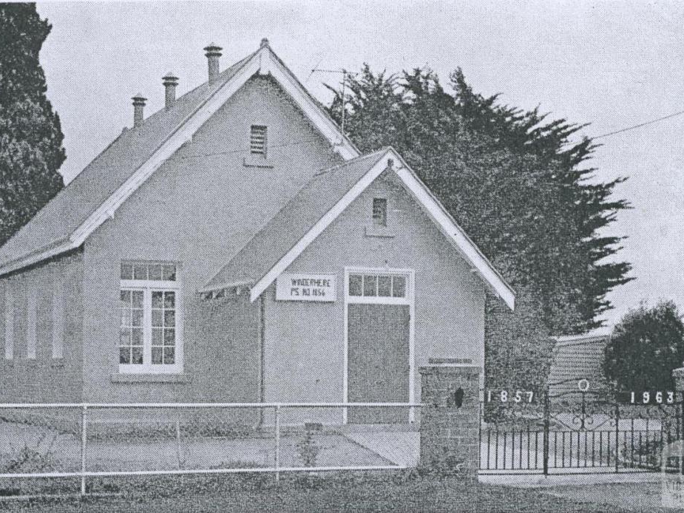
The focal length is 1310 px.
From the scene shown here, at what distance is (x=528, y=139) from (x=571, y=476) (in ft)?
109

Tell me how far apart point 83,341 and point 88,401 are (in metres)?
1.09

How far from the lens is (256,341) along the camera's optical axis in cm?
2292

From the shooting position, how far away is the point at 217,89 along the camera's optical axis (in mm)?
24562

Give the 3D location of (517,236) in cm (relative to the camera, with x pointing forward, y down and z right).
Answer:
(3650, -57, 487)

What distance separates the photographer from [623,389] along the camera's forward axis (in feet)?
109

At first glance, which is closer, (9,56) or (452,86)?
(9,56)

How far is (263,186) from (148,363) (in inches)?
160

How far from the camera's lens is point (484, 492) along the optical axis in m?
16.1

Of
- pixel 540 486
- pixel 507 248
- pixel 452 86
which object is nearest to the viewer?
pixel 540 486

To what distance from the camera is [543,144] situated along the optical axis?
166 feet

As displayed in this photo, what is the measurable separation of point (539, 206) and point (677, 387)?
23024 millimetres

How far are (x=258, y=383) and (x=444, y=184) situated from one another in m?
12.8

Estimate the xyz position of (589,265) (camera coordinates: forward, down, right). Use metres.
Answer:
(49.35, 0.35, 9.31)

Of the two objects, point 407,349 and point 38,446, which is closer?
point 38,446

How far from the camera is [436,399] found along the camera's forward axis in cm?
1743

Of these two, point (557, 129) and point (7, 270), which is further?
point (557, 129)

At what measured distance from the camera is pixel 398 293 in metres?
23.7

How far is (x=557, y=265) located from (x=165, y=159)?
74.1 feet

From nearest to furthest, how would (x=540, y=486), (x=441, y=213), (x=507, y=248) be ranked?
(x=540, y=486), (x=441, y=213), (x=507, y=248)

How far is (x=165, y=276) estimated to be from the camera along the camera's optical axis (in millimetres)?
24756

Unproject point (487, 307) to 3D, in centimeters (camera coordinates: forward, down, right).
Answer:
(3138, 121, 348)

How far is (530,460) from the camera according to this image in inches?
777
